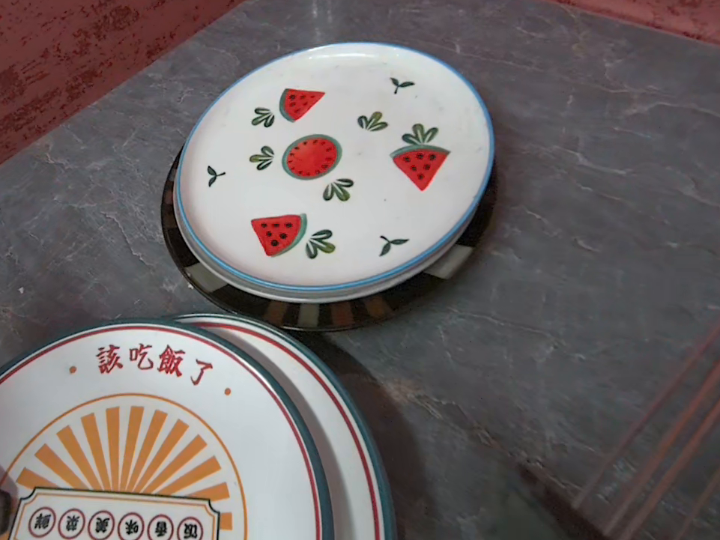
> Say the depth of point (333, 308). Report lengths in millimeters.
It's roughly 290 millimeters from the lens.
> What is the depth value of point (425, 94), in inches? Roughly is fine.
Close to 14 inches.
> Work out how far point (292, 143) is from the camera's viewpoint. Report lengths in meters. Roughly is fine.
That's 0.36 meters.
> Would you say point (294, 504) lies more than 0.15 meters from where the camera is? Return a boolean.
True
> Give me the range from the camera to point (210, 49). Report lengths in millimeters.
Close to 489 millimeters.
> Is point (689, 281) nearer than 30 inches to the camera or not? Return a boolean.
True
